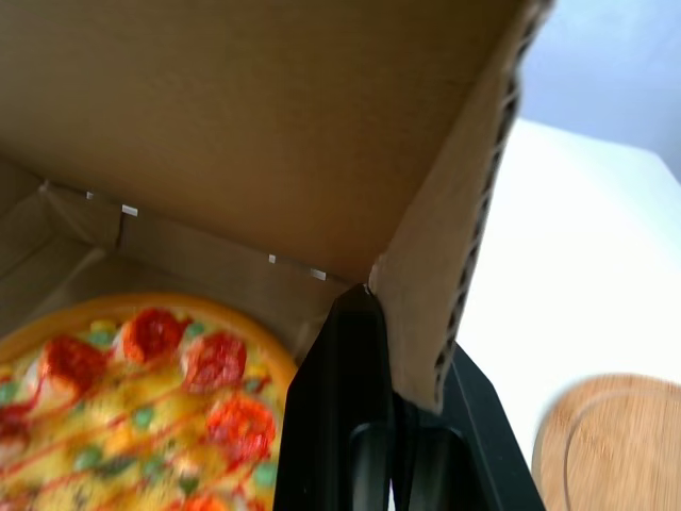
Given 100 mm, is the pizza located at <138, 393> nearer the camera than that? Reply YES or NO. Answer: NO
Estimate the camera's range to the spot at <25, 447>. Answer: 178 mm
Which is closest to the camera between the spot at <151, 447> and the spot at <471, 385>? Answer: The spot at <471, 385>
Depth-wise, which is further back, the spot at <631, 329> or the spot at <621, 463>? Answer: The spot at <631, 329>
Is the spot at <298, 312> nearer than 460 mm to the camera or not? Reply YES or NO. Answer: YES
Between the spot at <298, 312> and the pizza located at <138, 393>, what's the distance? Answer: 92 mm
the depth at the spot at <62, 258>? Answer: 251 mm
